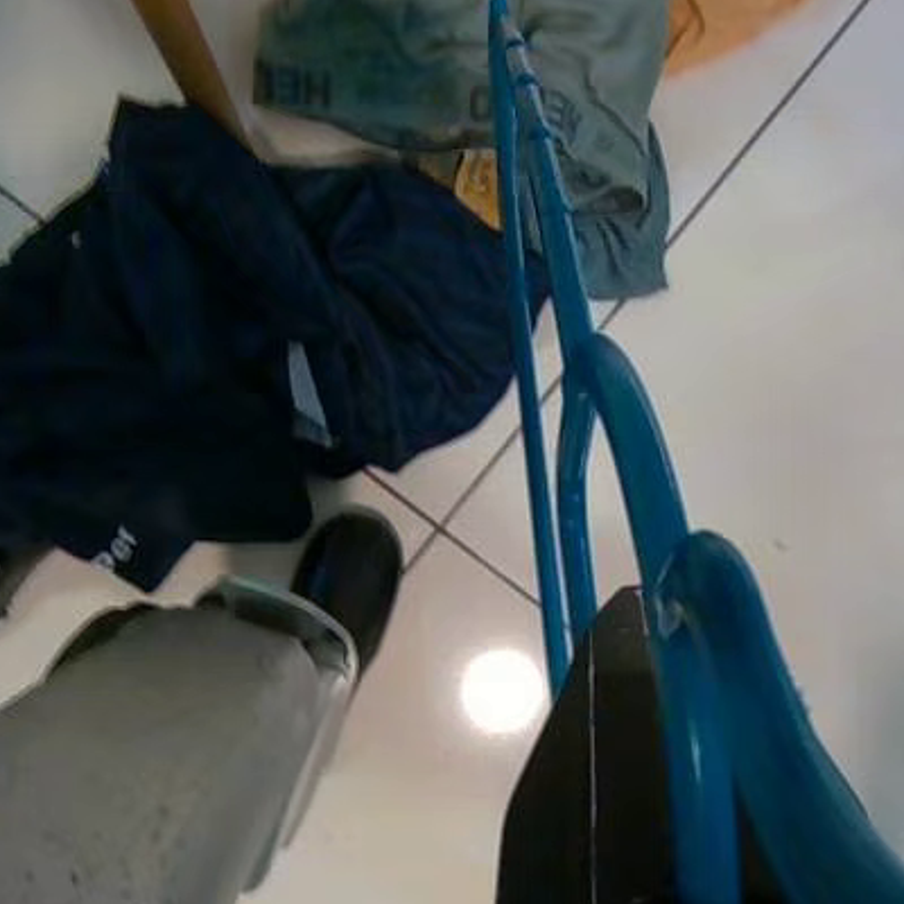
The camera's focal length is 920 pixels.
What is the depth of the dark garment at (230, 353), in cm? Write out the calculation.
Physical span ~ 26.7 cm
Edge pixels: (168, 571), (283, 169)
Span in pixels = sqrt((283 - 168)**2 + (571 - 169)**2) = 418 px
Distance = focal length * physical span / span in pixels = 920 * 26.7 / 418 = 58.8 cm
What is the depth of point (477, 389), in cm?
61.7
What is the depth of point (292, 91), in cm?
57.7
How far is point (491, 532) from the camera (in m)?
0.66
